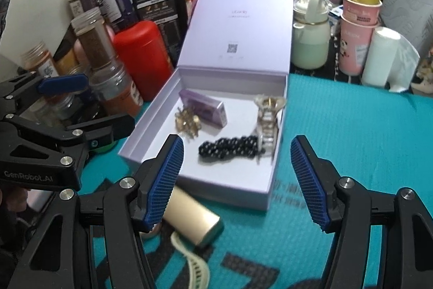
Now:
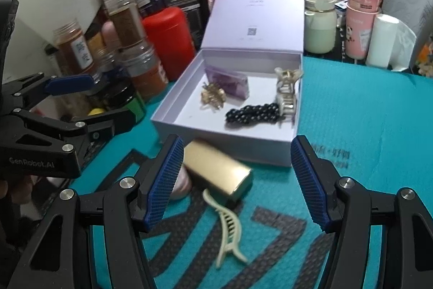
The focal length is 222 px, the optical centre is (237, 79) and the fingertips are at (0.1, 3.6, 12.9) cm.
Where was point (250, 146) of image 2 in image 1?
[224, 186]
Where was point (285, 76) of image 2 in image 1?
[265, 106]
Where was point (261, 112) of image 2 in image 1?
[237, 146]
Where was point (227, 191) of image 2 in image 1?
[195, 237]
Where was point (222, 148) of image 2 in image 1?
[191, 191]
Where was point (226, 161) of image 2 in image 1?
[195, 205]
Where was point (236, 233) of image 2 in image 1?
[203, 280]
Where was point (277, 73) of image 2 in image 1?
[257, 102]
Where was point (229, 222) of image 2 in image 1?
[197, 269]
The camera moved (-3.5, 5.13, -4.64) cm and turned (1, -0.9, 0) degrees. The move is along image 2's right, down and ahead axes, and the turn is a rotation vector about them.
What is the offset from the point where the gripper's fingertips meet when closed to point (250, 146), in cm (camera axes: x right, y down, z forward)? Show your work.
Same point in image 1: (224, 186)
Lens distortion: too large to triangulate
Depth by eye: about 29.4 cm
Right of the camera: about 1.9 cm
Down from the camera: about 9.1 cm
Offset = (right, down, depth) - fingertips = (1.9, 9.1, 29.4) - (0.1, 3.6, 12.9) = (1.8, 5.5, 16.5) cm
Would closing now pinch that exact spot? no
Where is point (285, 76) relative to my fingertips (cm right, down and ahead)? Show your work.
Same point in image 1: (265, 106)
Lens distortion: small
Corrected for the turn = (265, 106) rotated by (-1, 0.9, 0) degrees = (269, 110)
Shift in y = 110 - 76 = 34 px
Pixels from centre = 110 - 79 = 31 px
Depth = (focal length * move down - pixels from centre * move ahead) / shift = (222 * 5.13 - 31 * (-4.64)) / 34 = (1138.86 - (-143.84)) / 34 = 1282.7 / 34 = 37.7 cm
Right of the camera = (x - centre x) * depth / focal length = (285 - 237) * 37.7 / 222 = 8.2 cm
Down from the camera = (y - centre y) * depth / focal length = (76 - 79) * 37.7 / 222 = -0.5 cm
Offset = (right, down, depth) - fingertips = (8.2, -0.5, 37.7) - (0.1, 3.6, 12.9) = (8.1, -4.1, 24.8) cm
Would closing now pinch that exact spot? no
